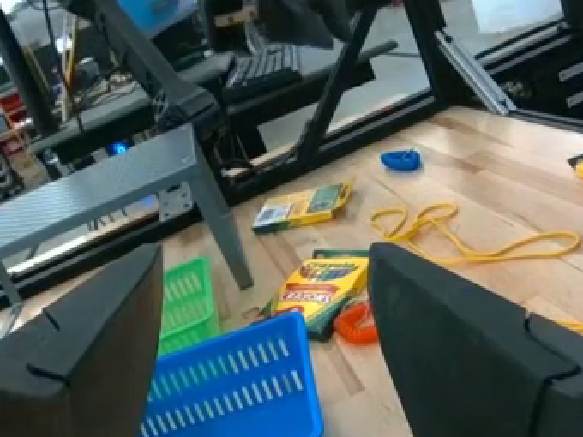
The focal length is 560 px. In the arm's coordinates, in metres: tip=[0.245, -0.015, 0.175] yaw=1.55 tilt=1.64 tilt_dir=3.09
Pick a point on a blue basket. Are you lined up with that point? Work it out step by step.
Blue basket: at (232, 401)
Going straight down, the gripper lands: below the picture
Offset right in the picture ≈ -0.083 m
Offset up in the picture ≈ 0.212 m
Picture right, in the arm's axes = (cos(yaw), sin(yaw)) = (cos(1.55), sin(1.55)) = (0.021, 1.000)
Picture up, in the arm's axes = (-sin(yaw), cos(yaw)) = (-1.000, 0.021)
Move = offset right × picture right + offset up × picture up = -0.083 × (0.021, 1.000) + 0.212 × (-1.000, 0.021) = (-0.214, -0.079) m
Target = tip + move = (0.245, -0.015) + (-0.214, -0.079) = (0.031, -0.094) m
Length of the move = √((-0.214)² + (-0.079)²) = 0.228 m
Lined up (within 0.02 m)? 0.228 ≥ 0.02, so no
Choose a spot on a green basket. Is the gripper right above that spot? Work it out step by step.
Green basket: at (192, 288)
Going straight down, the gripper lands: below the picture
Offset right in the picture ≈ -0.110 m
Offset up in the picture ≈ 0.354 m
Picture right, in the arm's axes = (cos(yaw), sin(yaw)) = (cos(1.55), sin(1.55)) = (0.021, 1.000)
Picture up, in the arm's axes = (-sin(yaw), cos(yaw)) = (-1.000, 0.021)
Move = offset right × picture right + offset up × picture up = -0.110 × (0.021, 1.000) + 0.354 × (-1.000, 0.021) = (-0.356, -0.103) m
Target = tip + move = (0.245, -0.015) + (-0.356, -0.103) = (-0.111, -0.118) m
Length of the move = √((-0.356)² + (-0.103)²) = 0.371 m
Lined up (within 0.02 m)? 0.371 ≥ 0.02, so no
